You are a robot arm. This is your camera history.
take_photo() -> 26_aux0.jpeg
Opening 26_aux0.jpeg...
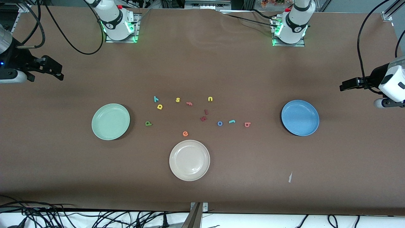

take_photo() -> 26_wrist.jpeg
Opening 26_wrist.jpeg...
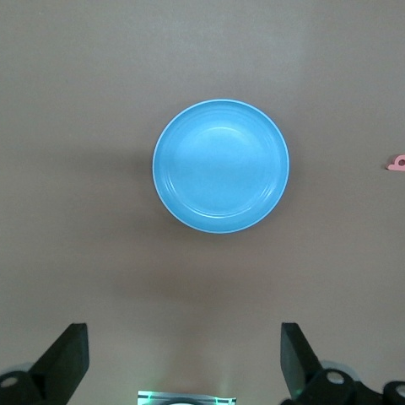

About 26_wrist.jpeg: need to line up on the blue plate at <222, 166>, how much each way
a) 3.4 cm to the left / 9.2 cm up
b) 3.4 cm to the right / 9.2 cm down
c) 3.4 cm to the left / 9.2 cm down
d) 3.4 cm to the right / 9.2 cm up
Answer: d
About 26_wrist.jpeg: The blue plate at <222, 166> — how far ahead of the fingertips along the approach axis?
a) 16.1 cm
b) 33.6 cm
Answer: b
